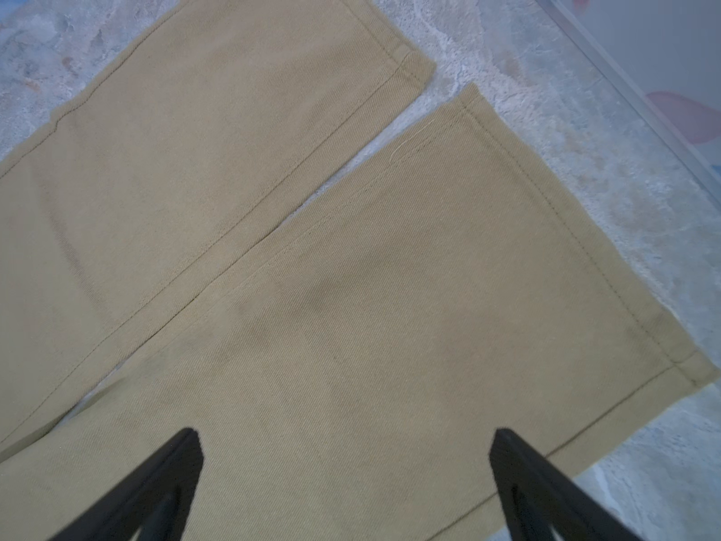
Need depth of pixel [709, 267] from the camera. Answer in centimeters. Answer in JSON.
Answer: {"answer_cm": 18.8}
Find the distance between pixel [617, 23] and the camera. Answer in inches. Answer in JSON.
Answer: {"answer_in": 9.3}
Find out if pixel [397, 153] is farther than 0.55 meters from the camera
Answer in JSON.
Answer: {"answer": false}
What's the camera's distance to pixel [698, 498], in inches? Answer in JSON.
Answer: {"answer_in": 6.7}
